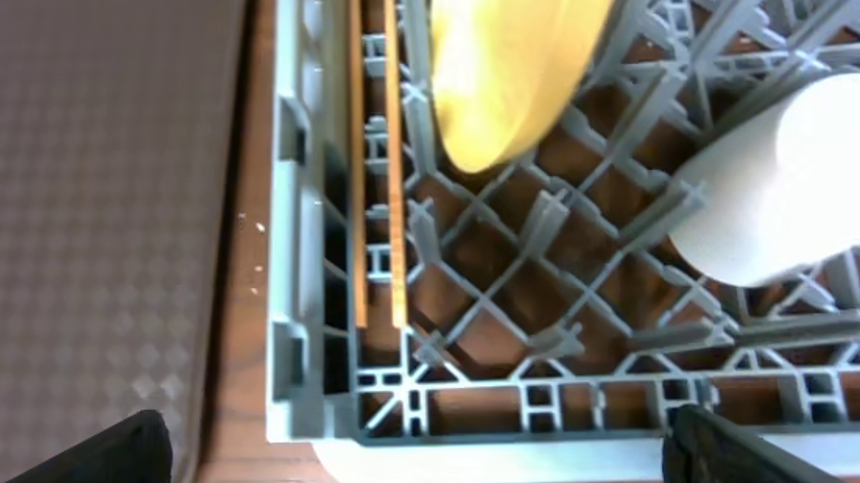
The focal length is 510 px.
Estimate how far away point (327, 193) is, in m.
0.27
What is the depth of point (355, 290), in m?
0.27
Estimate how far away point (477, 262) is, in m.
0.29
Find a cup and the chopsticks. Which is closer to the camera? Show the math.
Cup: at (789, 186), depth ≈ 18.0 cm
Chopsticks: at (396, 201), depth ≈ 28.0 cm
Compare the depths: 18.0 < 28.0
Answer: cup
